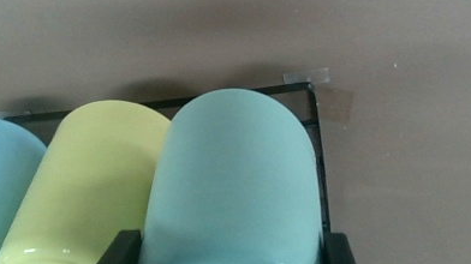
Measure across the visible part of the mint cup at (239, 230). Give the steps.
Real size ≈ 5.7 cm
Endpoints: (142, 230), (322, 230)
Size in pixels = 322 - 142 = 180 px
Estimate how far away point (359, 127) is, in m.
0.32
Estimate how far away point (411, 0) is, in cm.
29.5
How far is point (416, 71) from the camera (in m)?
0.31
